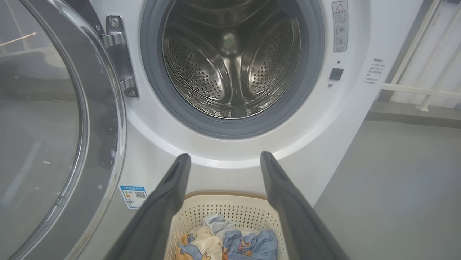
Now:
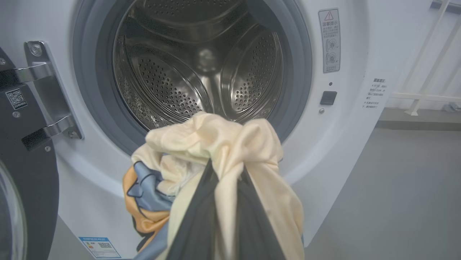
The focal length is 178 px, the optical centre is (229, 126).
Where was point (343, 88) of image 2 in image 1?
[349, 66]
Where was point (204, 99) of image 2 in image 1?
[224, 79]
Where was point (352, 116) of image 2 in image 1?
[355, 89]
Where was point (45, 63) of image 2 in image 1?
[120, 33]
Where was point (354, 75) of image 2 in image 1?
[358, 55]
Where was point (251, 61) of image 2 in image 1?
[270, 46]
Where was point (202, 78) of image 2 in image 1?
[224, 59]
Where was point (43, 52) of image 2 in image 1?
[120, 24]
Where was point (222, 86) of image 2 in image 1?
[242, 68]
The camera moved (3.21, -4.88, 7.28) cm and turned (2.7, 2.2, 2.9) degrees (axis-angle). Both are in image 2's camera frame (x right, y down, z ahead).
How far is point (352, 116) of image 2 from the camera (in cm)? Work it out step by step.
Match in image 1: (355, 89)
Lens distortion: small
Without the rotation = (355, 89) rotated by (-2.7, -2.2, -2.9) degrees = (342, 93)
Disparity in y = 93 - 116 = -23 px
Pixels from centre = 93 - 126 = -33 px
Depth = (focal length * move down - pixels from centre * move ahead) / disparity = (178 * (-4.88) - (-33) * 7.28) / (-23) = (-868.64 - (-240.24)) / (-23) = -628.4 / (-23) = 27.3 cm
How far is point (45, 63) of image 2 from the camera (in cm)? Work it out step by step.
Match in image 1: (120, 33)
Lens distortion: too large to triangulate
Depth: about 20.6 cm
